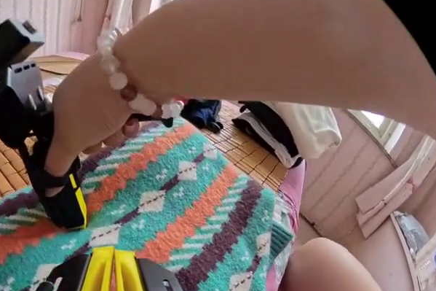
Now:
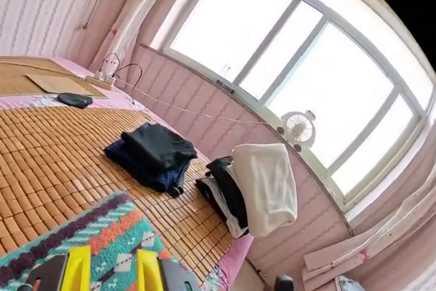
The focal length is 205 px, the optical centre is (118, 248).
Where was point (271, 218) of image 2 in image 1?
[318, 138]
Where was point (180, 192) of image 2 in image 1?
[220, 127]
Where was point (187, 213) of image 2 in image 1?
[232, 145]
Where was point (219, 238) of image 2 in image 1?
[272, 166]
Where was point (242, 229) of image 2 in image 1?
[292, 157]
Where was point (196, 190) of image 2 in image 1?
[235, 128]
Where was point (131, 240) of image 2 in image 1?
[186, 145]
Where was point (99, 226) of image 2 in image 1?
[147, 133]
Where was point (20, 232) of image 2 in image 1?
hidden
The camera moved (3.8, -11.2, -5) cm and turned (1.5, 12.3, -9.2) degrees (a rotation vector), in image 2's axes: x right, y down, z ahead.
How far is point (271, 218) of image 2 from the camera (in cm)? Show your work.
Same point in image 1: (318, 138)
Lens distortion: too large to triangulate
Depth by eye ≈ 50.1 cm
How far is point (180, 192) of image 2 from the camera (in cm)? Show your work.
Same point in image 1: (220, 127)
Lens distortion: too large to triangulate
Depth by eye ≈ 57.6 cm
